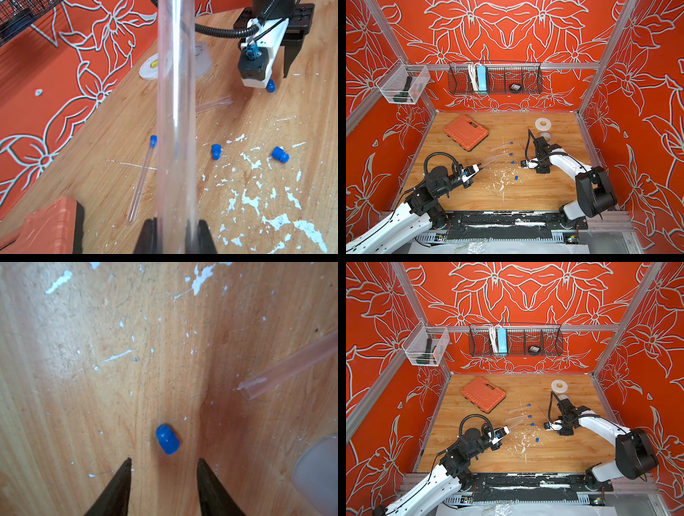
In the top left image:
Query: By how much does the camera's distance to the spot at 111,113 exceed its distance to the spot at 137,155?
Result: 15.4 cm.
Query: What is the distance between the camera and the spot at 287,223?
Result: 25.7 cm.
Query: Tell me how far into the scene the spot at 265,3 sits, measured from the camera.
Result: 25.4 cm.
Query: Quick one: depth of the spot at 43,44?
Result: 57.4 cm.
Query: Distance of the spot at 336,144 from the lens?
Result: 27.9 cm.
